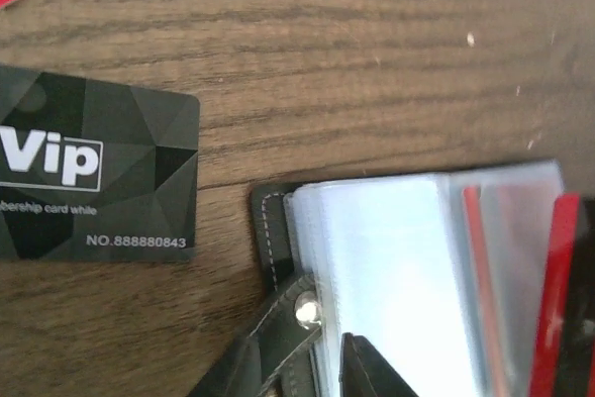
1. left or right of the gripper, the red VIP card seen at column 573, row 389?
Right
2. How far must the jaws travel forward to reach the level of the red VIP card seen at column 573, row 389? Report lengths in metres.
0.027 m
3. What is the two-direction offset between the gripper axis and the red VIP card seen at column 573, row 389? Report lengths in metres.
Right 0.096 m and down 0.041 m
